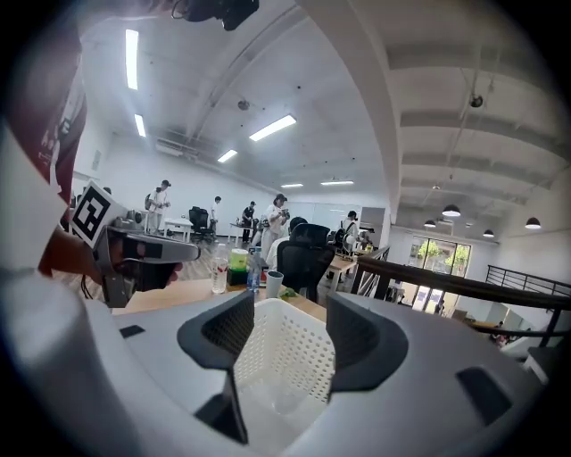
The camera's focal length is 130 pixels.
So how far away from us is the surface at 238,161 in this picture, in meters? 5.49 m
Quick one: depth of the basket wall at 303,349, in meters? 0.21 m
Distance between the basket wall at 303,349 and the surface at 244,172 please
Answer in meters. 6.88 m
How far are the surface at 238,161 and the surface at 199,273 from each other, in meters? 5.05 m
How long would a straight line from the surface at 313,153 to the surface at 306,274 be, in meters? 4.31 m
